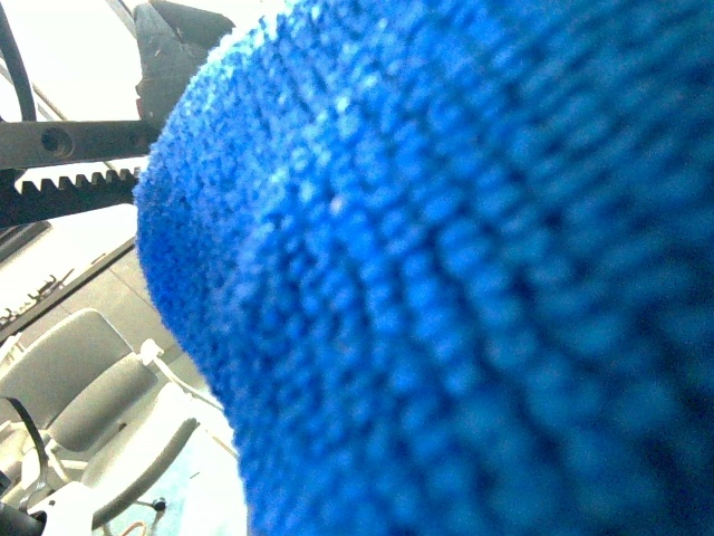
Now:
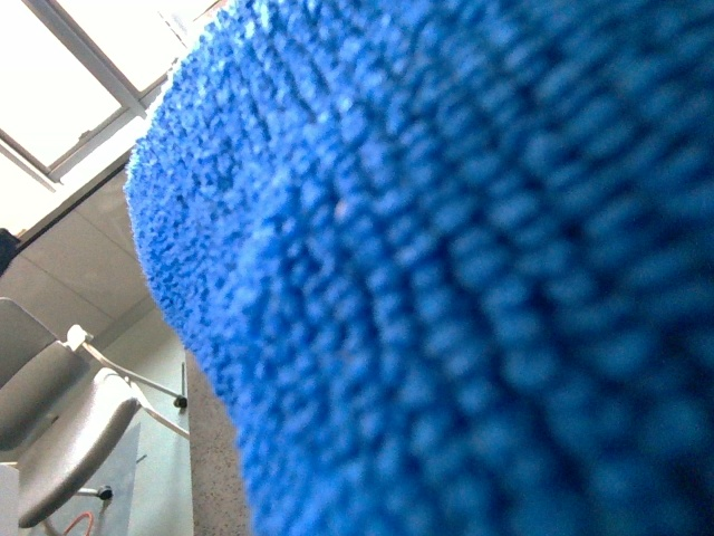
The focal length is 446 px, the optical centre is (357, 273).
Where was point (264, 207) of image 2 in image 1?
moved
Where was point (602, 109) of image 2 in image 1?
moved
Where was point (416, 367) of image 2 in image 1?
moved
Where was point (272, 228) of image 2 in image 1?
moved
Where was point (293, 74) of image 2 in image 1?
moved
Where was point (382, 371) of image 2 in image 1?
moved
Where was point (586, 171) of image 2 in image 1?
moved
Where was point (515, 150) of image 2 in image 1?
moved
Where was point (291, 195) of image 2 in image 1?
moved
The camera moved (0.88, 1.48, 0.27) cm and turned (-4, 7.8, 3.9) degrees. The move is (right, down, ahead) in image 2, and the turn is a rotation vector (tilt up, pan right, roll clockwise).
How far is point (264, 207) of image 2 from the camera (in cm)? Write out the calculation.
Match in image 1: it moved, so can't triangulate
Depth by eye ≈ 7.8 cm
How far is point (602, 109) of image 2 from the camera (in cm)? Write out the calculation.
Match in image 1: it moved, so can't triangulate
Depth by eye ≈ 6.2 cm
